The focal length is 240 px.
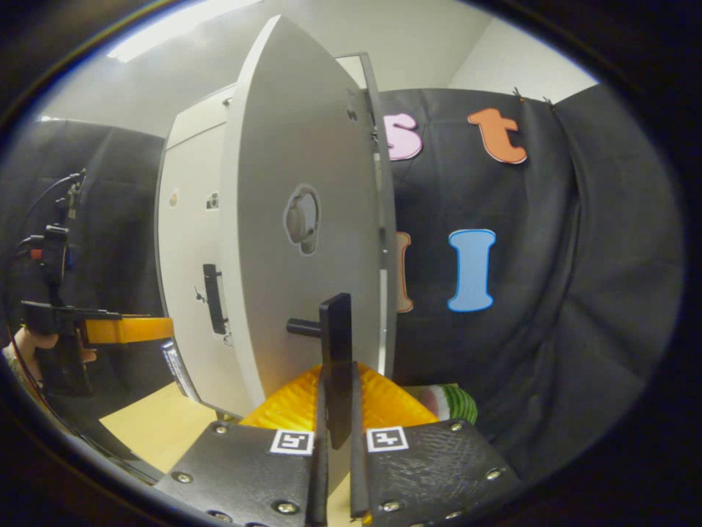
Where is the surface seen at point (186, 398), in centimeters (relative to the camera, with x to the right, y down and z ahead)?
(-40.9, 38.7, 37.8)

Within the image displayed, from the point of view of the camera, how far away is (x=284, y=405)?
8.6cm

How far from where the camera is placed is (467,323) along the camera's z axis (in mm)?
438

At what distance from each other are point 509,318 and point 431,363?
21.6 centimetres

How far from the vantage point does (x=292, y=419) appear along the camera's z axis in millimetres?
75

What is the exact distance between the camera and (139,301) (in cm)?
42.2

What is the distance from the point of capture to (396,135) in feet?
1.53

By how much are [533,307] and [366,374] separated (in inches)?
17.92

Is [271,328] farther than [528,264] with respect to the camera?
No

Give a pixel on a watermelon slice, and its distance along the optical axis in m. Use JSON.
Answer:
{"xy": [448, 399], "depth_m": 0.298}

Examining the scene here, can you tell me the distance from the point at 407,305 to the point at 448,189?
295mm

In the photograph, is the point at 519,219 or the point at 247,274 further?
the point at 519,219

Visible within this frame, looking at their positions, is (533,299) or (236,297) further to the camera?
(533,299)

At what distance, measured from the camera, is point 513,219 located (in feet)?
1.23

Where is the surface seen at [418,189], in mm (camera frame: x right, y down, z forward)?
(146, -178, 458)

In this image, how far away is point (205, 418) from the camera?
33.6 centimetres

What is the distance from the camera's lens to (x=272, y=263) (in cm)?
11.9

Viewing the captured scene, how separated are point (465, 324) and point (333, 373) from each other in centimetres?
42.4
